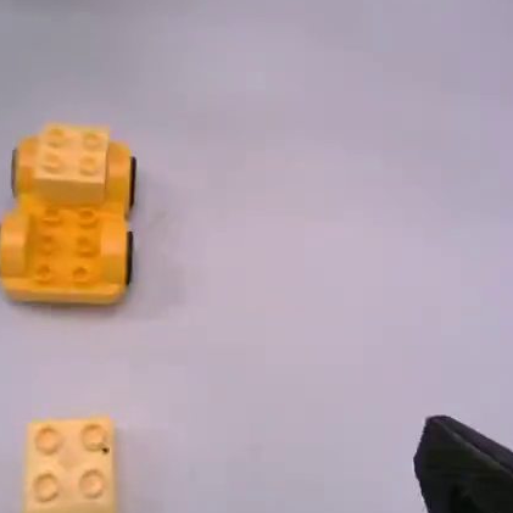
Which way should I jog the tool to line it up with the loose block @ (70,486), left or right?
left

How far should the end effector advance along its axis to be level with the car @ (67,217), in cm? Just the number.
14.5

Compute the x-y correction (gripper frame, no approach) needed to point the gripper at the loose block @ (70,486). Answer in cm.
left by 4.3, down by 6.8

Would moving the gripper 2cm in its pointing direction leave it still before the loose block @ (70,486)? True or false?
True.

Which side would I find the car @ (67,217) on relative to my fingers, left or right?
left

